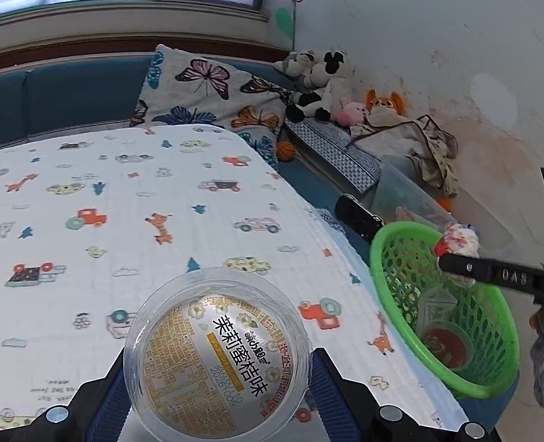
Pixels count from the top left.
Query: Give the depth of the spot at pixel (x=131, y=195) relative to the camera. (Unit: m) Return JSON.
Result: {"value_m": 0.338}
Query: Give the depth of the spot at pixel (x=202, y=234) relative to the camera. (Unit: m) Return JSON.
Result: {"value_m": 0.311}
Query: Give the depth of the spot at pixel (x=389, y=126) relative to the camera. (Unit: m) Return JSON.
Result: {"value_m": 1.059}
Query: Give the depth of the spot at pixel (x=251, y=18) relative to the camera. (Unit: m) Return JSON.
Result: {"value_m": 1.750}
Query: Give the depth of the spot at pixel (x=234, y=168) relative to the camera. (Unit: m) Return JSON.
Result: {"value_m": 0.449}
Query: Give the depth of the spot at pixel (x=215, y=169) relative to the camera. (Unit: m) Return JSON.
Result: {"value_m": 0.434}
